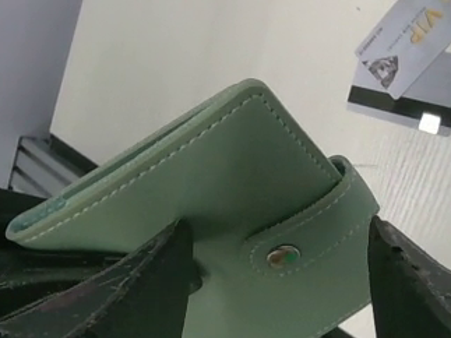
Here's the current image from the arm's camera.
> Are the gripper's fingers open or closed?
The gripper is open, with its fingers spread apart.
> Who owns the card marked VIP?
I can't tell from the photo who owns the card.
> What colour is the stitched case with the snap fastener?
Muted green
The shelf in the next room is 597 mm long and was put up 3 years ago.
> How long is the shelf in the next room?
The shelf in the next room is 597 mm long.
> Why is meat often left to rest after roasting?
Resting helps the meat keep its juices when it is cut.
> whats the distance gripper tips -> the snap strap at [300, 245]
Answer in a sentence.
Right now, the snap strap at [300, 245] is 1.2 centimeters from the gripper tips.
